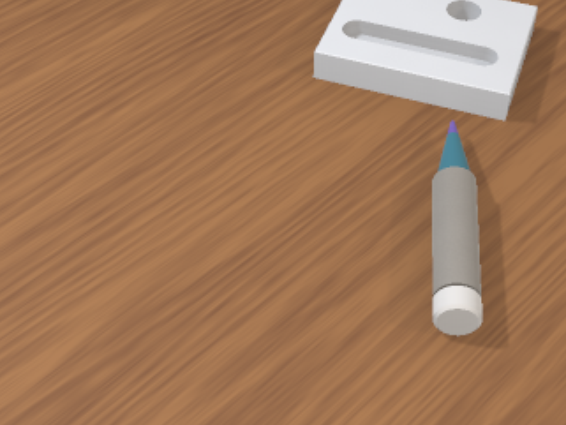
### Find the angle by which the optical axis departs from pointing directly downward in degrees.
44 deg.

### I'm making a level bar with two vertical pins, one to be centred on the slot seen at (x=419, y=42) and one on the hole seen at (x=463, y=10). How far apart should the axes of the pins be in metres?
0.028 m.

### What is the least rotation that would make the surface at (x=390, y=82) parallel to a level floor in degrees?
90 deg.

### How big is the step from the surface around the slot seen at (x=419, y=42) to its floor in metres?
0.006 m.

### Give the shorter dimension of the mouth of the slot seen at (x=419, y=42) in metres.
0.012 m.

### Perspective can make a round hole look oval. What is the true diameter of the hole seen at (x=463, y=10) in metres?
0.014 m.

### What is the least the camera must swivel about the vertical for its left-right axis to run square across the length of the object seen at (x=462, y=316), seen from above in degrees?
5 deg.

